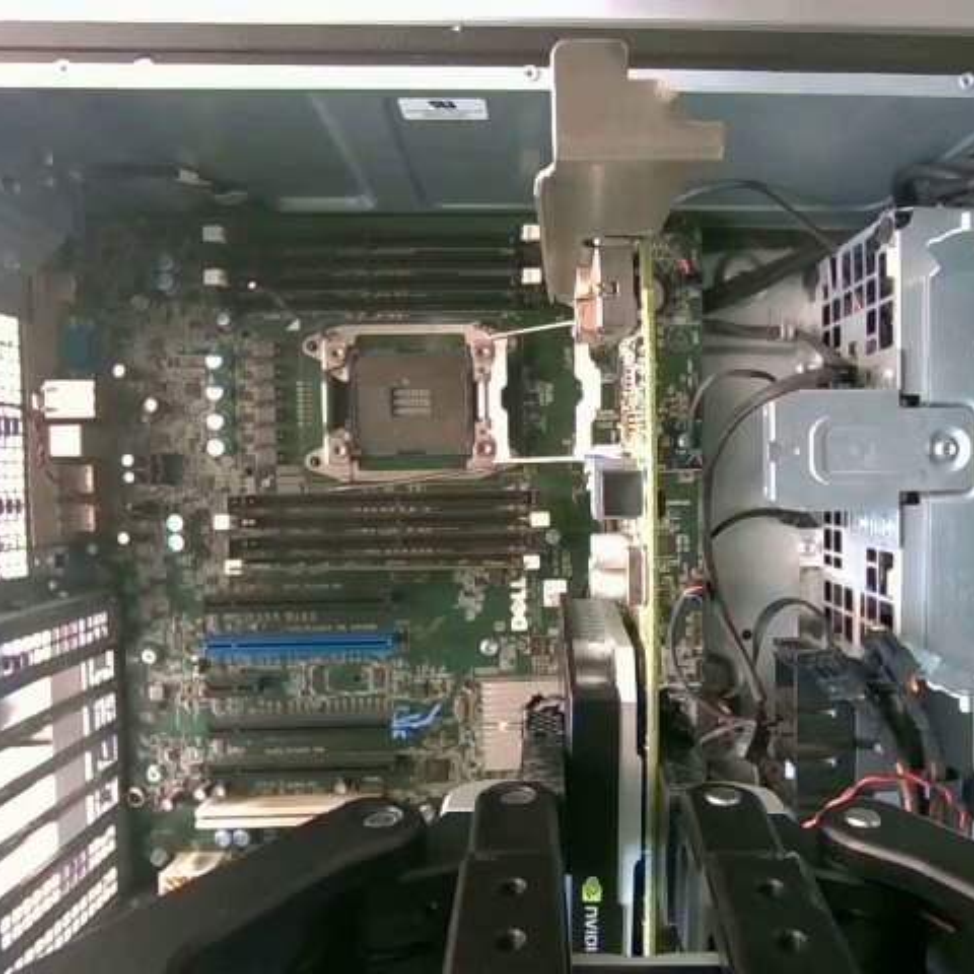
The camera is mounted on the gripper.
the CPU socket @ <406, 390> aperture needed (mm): 86
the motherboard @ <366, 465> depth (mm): 388
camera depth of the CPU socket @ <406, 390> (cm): 39
